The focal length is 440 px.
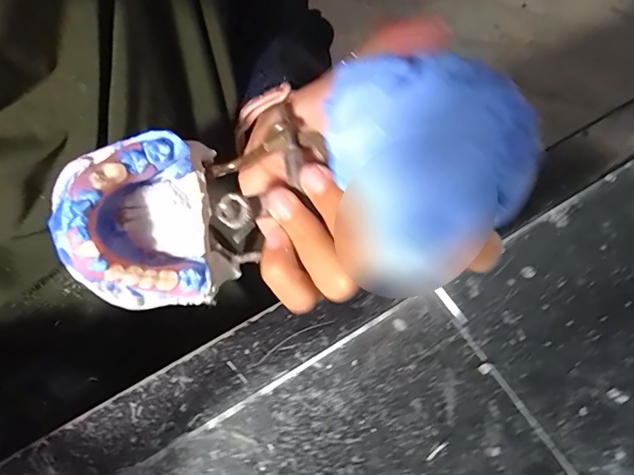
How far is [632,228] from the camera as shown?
0.240 m

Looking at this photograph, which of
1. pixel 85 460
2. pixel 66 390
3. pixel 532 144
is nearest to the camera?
pixel 532 144

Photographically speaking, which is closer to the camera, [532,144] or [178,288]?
[532,144]

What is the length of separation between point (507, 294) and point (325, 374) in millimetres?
100

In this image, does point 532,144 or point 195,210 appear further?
point 195,210

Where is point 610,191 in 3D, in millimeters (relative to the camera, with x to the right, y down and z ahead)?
(171, -27, 253)

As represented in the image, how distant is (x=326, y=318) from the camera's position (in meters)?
0.216

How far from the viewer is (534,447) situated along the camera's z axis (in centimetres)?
19.2

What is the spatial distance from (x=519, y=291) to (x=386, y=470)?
0.110 metres

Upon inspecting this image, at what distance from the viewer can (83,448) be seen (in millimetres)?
188

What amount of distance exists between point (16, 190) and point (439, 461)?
23.3cm

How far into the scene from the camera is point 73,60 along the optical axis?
0.628ft

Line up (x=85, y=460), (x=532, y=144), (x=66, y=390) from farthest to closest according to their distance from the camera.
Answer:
(x=66, y=390)
(x=85, y=460)
(x=532, y=144)

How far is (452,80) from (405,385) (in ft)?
0.445

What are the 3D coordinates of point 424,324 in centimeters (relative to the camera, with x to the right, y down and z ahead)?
(5.3, 4.3, 21.3)

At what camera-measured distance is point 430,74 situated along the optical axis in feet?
0.420

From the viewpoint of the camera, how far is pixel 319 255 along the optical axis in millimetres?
166

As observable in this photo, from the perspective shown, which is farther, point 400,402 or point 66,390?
point 66,390

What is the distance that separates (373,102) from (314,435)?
142mm

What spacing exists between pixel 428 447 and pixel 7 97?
0.766 ft

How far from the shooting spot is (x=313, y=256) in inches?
6.59

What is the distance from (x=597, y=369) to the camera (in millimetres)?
206

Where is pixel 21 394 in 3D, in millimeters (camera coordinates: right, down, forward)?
(-250, 133, 369)
